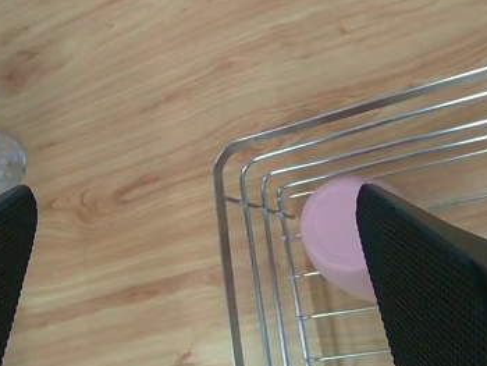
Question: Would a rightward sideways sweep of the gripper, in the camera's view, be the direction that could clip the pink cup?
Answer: yes

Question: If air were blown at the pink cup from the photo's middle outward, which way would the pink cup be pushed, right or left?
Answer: right

